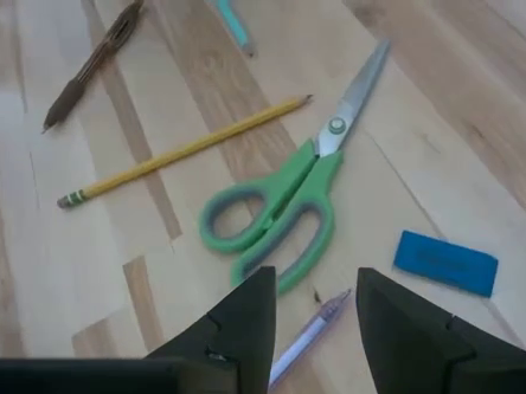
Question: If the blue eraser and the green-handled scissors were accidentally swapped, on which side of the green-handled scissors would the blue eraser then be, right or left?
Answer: left

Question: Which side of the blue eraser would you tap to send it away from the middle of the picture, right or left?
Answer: left

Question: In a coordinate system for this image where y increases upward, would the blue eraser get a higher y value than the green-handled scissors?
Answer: no

